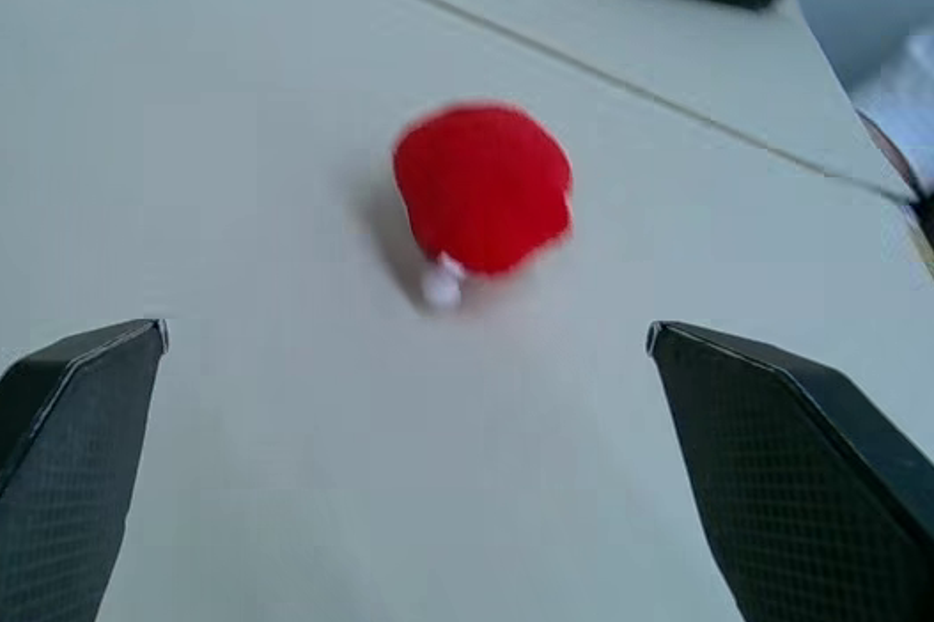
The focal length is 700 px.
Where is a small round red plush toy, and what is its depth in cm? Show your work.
Location: (482, 174)
Edge pixels: (410, 216), (571, 178)
Apparent span = √((571 − 410)² + (216 − 178)²) = 165 px
True span ≈ 5.0 cm
Distance from the camera = focal length × true span ÷ apparent span = 700 × 5.0 ÷ 165 = 21.2 cm
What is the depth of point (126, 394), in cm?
8.7
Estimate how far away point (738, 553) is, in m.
0.079
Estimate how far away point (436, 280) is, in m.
0.218
